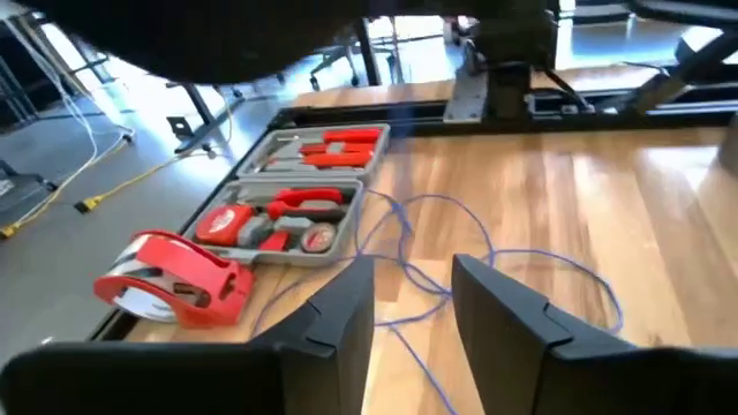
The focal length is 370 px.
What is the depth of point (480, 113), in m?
0.52
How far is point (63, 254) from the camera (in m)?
2.07
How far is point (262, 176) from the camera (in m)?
0.52
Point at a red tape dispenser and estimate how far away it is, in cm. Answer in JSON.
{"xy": [170, 283], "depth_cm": 34.3}
